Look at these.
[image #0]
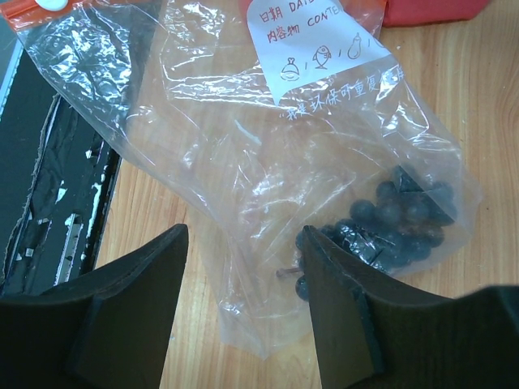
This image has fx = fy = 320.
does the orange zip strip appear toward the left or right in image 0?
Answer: left
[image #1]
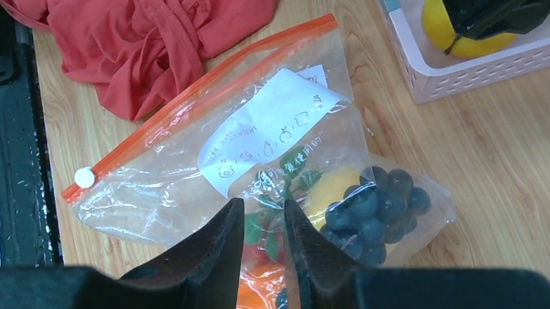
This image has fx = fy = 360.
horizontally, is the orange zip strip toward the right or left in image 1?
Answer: left
